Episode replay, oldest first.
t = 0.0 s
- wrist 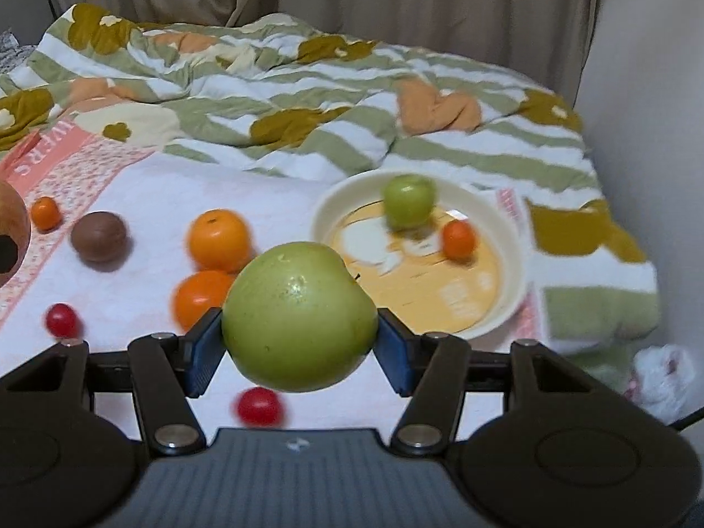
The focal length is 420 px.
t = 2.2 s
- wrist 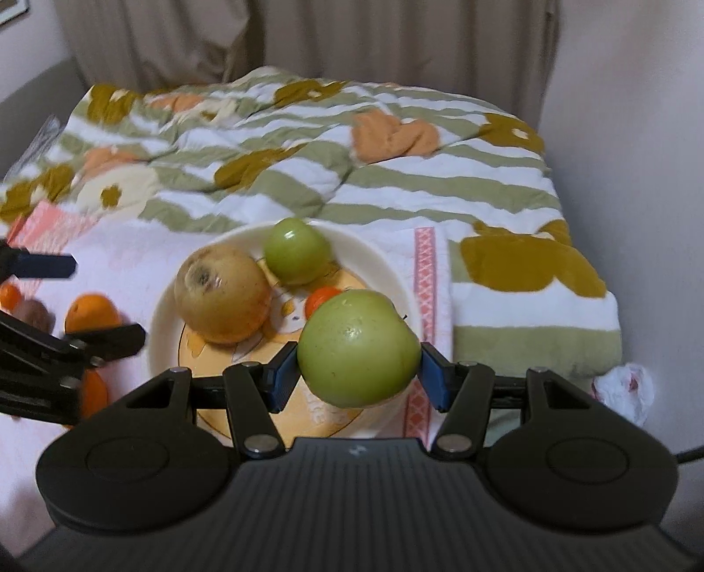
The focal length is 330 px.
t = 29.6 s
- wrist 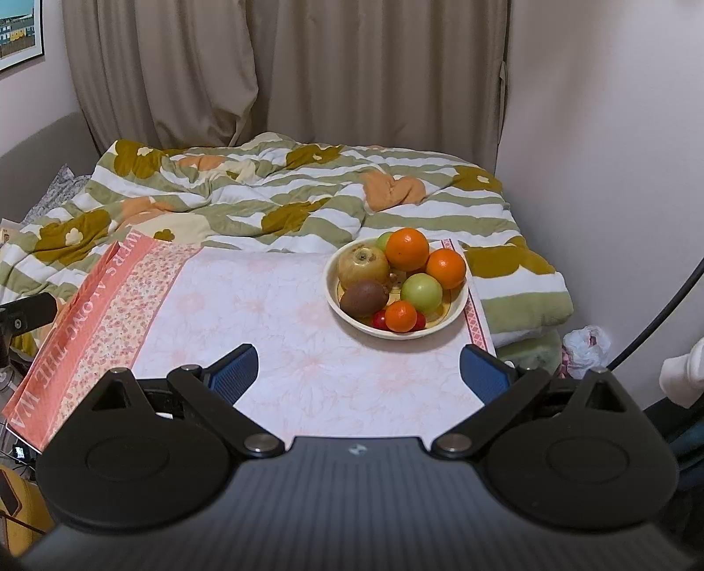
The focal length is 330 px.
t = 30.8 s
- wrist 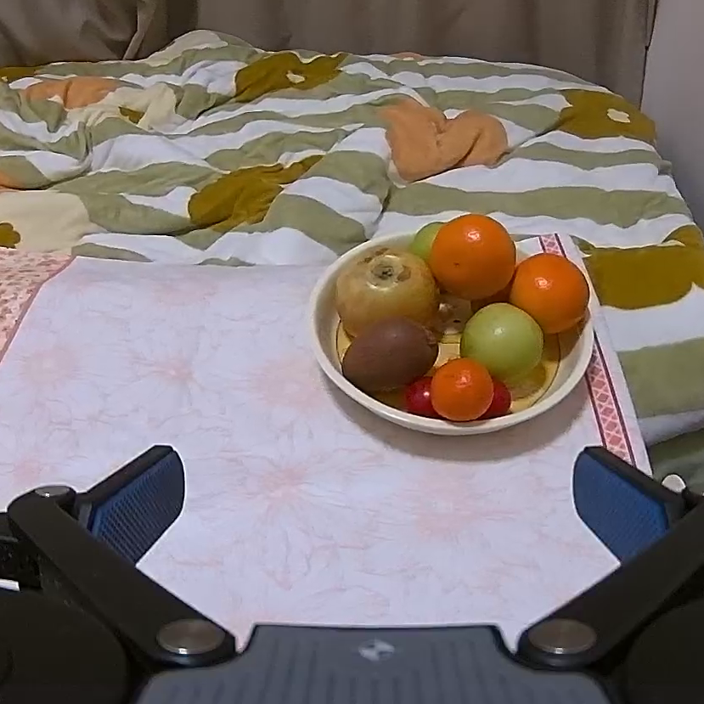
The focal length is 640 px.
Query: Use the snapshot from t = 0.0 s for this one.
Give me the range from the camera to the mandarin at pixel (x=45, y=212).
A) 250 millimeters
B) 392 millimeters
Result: B)
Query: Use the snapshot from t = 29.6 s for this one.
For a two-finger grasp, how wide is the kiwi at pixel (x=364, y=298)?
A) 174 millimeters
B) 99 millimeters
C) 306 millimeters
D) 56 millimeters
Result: D)
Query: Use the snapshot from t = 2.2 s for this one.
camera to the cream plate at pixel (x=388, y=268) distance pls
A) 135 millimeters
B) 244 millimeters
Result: B)
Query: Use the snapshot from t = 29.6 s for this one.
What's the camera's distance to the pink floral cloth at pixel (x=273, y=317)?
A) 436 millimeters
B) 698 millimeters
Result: A)
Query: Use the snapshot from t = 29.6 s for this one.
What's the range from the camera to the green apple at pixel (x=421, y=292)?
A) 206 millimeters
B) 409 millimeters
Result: B)
